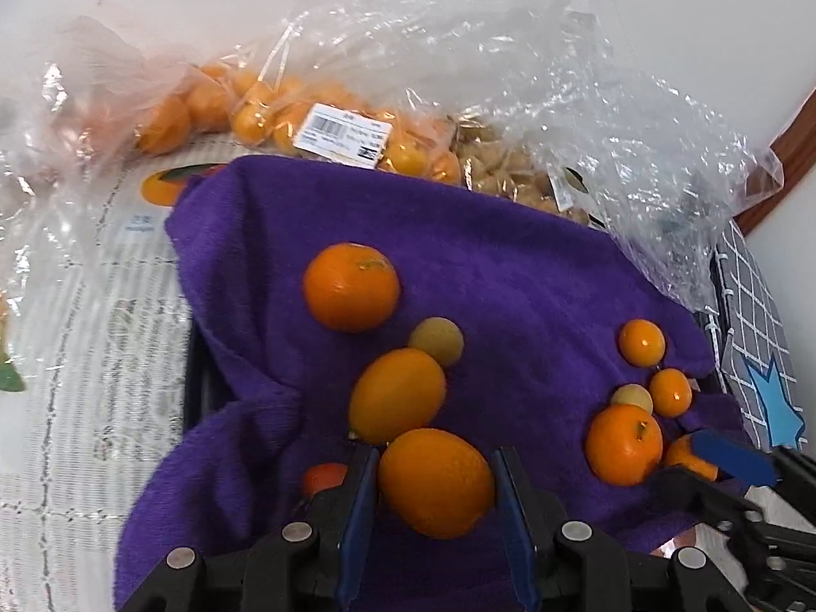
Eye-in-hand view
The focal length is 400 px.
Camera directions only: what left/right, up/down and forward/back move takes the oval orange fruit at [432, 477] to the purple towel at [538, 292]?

6.7 centimeters to the right, 7.5 centimeters up and 13.8 centimeters forward

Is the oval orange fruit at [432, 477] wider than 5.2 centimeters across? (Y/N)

N

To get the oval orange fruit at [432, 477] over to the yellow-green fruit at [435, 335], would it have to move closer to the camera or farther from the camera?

Farther

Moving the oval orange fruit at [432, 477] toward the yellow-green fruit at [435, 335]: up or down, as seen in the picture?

Up

